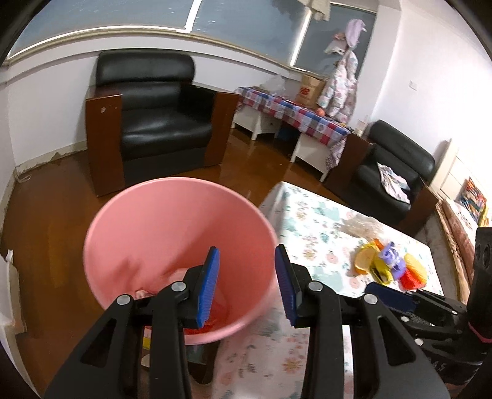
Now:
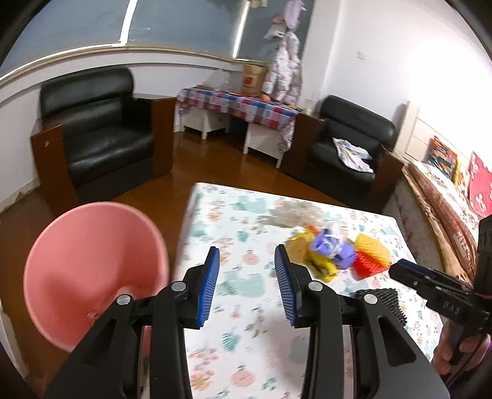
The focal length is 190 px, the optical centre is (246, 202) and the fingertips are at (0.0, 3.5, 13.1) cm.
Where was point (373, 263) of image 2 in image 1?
[415, 279]
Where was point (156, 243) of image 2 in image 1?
[268, 230]
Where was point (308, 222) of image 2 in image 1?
[372, 235]
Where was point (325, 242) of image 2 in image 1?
[390, 252]
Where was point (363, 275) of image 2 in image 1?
[408, 287]
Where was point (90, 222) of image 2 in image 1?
[171, 197]
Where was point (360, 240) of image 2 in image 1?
[408, 258]
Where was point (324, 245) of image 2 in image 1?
[390, 255]
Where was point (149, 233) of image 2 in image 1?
[256, 216]
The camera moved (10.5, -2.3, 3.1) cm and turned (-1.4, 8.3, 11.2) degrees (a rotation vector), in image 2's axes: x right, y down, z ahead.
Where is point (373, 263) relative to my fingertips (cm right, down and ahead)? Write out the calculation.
In image 1: (415, 279)
Lens distortion: too large to triangulate
Depth by eye ~ 26.4 cm
Right of the camera ~ 21.9 cm
Down from the camera ~ 10.7 cm
Offset = (right, down, depth) - fingertips = (21.9, 10.7, 26.4) - (0.0, 3.5, 13.1) = (21.9, 7.2, 13.3) cm
Between the fingers? no
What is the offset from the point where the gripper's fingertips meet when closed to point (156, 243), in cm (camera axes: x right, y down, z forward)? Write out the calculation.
In image 1: (268, 230)
Lens distortion: too large to triangulate
Depth by eye ~ 20.4 cm
Right of the camera ~ -10.7 cm
Down from the camera ~ 4.9 cm
Offset = (right, down, depth) - fingertips = (-10.7, 4.9, 20.4) - (0.0, 3.5, 13.1) = (-10.7, 1.4, 7.3) cm
Between the fingers? no
